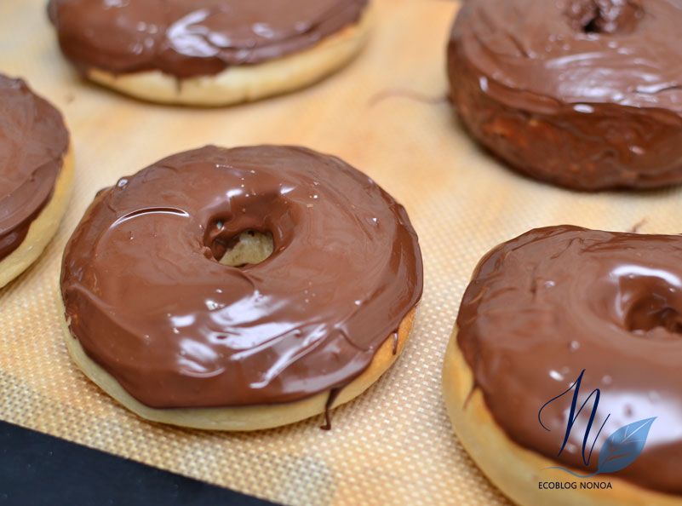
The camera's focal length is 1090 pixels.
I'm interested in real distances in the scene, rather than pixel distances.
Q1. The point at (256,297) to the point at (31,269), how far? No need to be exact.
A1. about 0.08 m

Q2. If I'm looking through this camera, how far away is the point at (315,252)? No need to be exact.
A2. about 0.27 m

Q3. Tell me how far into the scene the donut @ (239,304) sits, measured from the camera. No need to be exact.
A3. about 0.26 m

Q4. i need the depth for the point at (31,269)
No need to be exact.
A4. about 0.31 m

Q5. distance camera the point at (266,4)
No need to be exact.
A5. about 0.38 m

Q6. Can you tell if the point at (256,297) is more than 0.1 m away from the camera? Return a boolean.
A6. true

